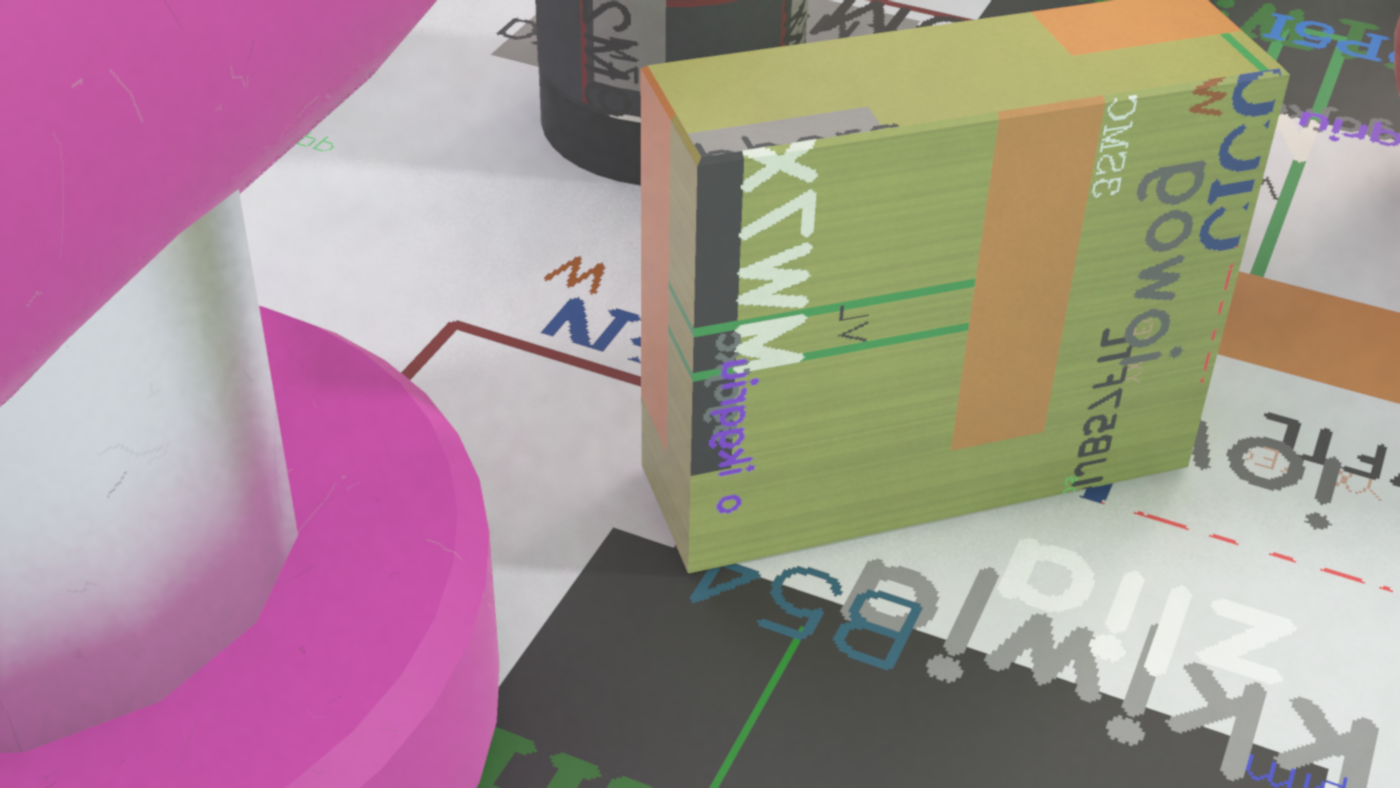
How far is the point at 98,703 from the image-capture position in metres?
0.210

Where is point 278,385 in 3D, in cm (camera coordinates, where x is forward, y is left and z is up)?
(26.1, 6.1, 0.1)

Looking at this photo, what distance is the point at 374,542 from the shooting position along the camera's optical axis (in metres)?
0.236

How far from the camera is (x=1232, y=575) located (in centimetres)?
28.4

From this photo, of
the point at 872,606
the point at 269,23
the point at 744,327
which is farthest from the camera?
the point at 872,606

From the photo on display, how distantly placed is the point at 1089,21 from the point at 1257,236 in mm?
110

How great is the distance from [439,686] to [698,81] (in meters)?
0.089

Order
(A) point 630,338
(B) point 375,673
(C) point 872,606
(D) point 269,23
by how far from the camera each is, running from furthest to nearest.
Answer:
(A) point 630,338 → (C) point 872,606 → (B) point 375,673 → (D) point 269,23

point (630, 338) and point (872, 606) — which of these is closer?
point (872, 606)

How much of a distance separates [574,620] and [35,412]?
0.108 m

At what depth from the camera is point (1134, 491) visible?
0.299m

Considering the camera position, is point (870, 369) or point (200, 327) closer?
point (200, 327)

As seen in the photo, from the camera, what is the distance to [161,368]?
0.193 meters

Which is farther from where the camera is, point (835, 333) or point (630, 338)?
point (630, 338)

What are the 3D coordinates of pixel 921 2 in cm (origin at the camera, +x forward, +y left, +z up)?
(43.0, -5.3, 9.4)

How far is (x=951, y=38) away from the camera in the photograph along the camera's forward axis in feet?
0.851

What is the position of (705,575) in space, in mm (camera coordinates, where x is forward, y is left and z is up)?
(282, -1, -28)

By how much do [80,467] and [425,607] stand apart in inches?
2.06

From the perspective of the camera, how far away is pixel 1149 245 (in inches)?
10.52

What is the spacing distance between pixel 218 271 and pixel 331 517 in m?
0.050

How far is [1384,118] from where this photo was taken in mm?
393

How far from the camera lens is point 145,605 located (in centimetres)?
20.6

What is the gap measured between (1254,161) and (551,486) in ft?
0.398
